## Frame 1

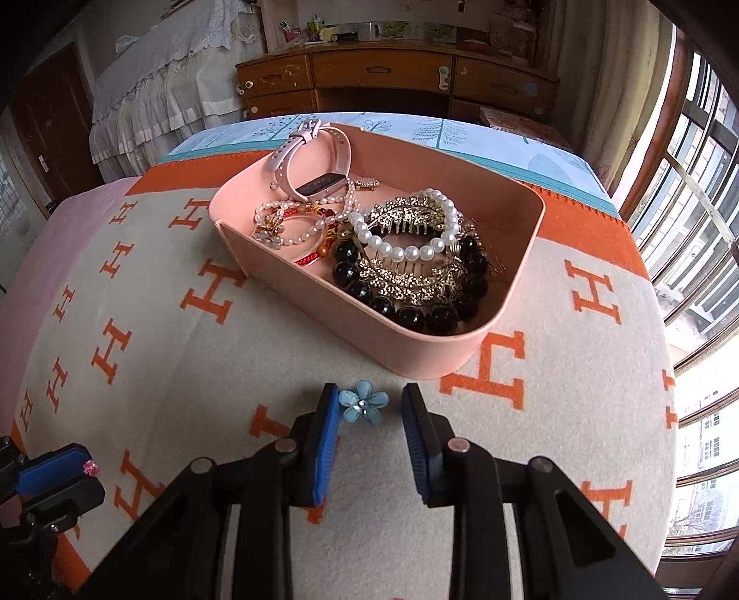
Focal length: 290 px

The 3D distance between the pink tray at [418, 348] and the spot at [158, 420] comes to 0.15m.
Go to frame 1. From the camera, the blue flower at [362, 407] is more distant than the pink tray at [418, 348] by 0.02m.
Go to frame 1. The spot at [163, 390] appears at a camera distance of 0.13m.
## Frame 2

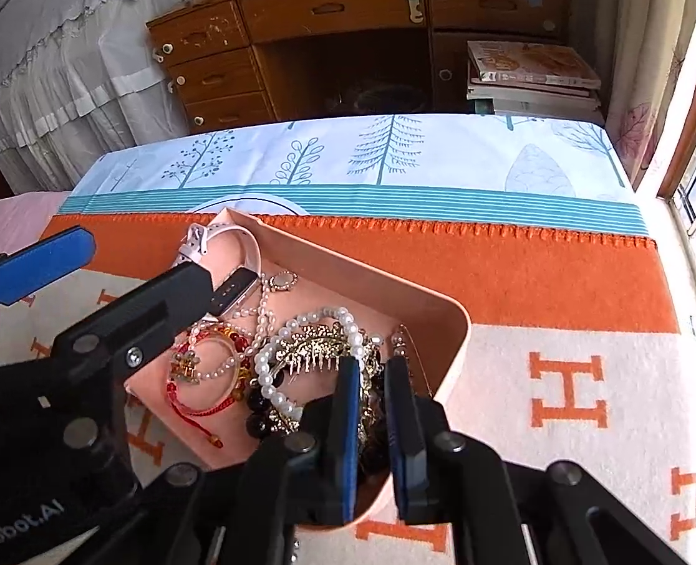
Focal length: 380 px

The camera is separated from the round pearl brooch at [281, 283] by 0.25m.
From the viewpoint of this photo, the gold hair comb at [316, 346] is 0.21m away.
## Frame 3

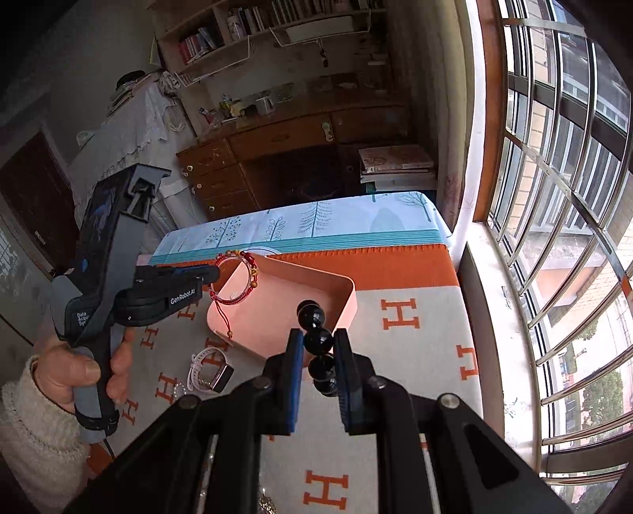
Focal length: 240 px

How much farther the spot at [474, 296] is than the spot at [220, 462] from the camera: 0.66m.
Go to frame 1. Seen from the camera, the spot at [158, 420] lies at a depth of 0.12m.
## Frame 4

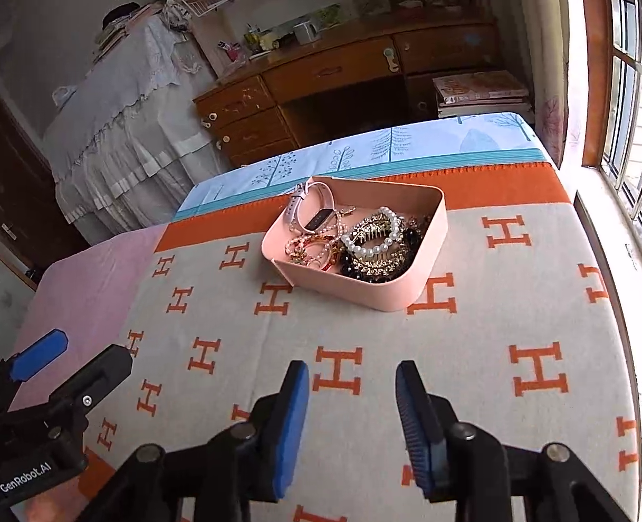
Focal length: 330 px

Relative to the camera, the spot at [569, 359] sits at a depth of 0.19m.
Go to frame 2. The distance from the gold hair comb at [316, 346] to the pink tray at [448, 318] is 0.07m.
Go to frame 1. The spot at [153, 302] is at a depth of 0.17m.
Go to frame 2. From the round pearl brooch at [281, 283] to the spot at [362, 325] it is 0.06m.
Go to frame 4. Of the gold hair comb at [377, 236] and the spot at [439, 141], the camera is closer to the gold hair comb at [377, 236].
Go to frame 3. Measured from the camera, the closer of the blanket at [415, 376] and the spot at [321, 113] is the blanket at [415, 376].
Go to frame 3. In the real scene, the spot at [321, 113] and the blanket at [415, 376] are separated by 0.98m, point to point.
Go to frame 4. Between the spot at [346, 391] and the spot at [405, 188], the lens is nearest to the spot at [346, 391].
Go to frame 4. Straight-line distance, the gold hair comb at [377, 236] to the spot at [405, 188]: 0.06m.
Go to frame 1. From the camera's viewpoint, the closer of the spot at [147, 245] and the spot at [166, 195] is the spot at [147, 245].
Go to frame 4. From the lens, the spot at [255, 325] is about 0.35m away.
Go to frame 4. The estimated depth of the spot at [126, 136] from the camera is 1.30m.
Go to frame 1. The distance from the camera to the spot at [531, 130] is 0.53m.
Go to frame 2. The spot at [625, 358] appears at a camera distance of 0.18m.
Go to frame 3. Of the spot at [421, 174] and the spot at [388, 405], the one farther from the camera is the spot at [421, 174].
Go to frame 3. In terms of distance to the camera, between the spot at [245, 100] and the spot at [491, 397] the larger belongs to the spot at [245, 100].
